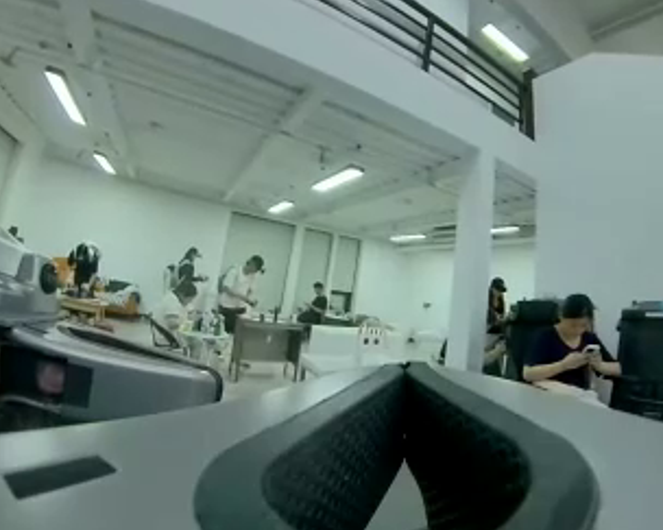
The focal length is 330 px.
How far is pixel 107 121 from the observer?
362.7cm

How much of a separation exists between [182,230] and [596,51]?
8.39m

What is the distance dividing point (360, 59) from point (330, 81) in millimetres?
286

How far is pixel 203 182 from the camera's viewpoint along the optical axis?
18.222 feet

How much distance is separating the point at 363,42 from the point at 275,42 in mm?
650

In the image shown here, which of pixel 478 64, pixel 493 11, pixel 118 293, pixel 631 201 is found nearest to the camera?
pixel 631 201

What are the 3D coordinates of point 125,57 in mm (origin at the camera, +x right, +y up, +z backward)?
(-1893, 1683, -2413)

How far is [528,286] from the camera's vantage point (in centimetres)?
499.8

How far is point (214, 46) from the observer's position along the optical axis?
190.8 centimetres

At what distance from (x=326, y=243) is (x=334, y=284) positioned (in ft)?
2.33

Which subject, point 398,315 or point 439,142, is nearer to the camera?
point 439,142

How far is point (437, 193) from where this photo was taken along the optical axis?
4.33 m

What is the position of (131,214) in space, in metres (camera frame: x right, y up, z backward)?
(-3.484, 0.752, -5.514)

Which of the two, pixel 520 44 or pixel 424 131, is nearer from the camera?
pixel 424 131

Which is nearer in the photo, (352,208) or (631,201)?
(631,201)

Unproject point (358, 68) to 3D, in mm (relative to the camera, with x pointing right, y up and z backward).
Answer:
(147, 1349, -2034)

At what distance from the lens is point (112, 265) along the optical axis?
549.3cm

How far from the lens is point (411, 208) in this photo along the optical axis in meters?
4.82

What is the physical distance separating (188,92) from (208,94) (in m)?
0.20

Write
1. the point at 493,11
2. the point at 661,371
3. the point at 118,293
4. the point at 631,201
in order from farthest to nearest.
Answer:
1. the point at 118,293
2. the point at 493,11
3. the point at 631,201
4. the point at 661,371

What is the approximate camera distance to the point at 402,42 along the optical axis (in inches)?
91.84

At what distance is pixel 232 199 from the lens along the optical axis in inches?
224.04

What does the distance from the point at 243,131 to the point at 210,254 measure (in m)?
3.05
